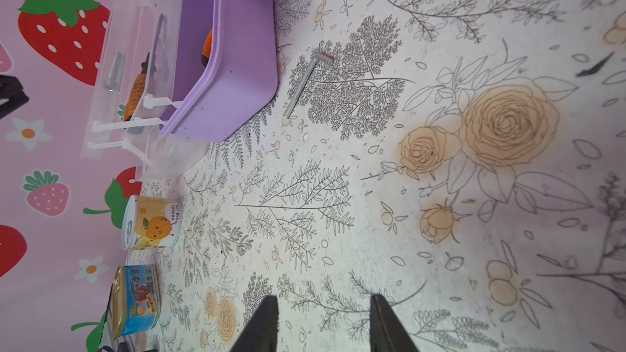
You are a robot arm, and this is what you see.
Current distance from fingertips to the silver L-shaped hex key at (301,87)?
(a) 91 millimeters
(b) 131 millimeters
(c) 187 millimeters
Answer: (c)
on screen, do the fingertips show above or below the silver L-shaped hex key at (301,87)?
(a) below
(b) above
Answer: (a)
